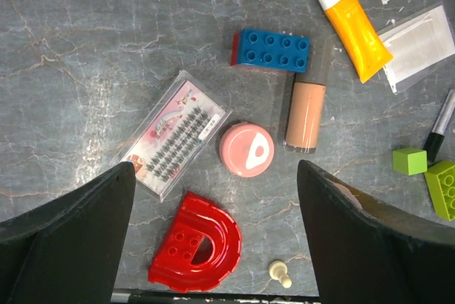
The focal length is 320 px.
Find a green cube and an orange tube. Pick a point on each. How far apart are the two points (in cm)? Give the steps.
Green cube: at (409, 160), depth ≈ 35.5 cm
Orange tube: at (370, 56), depth ≈ 34.0 cm
Gap across the image ≈ 12.4 cm
Depth gap = 35.5 - 34.0 = 1.5 cm
Distance = √(gap across the image² + depth gap²) = √(12.4² + 1.5²) = 12.5 cm
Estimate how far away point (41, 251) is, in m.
0.068
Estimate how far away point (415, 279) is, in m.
0.061
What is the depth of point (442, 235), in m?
0.066
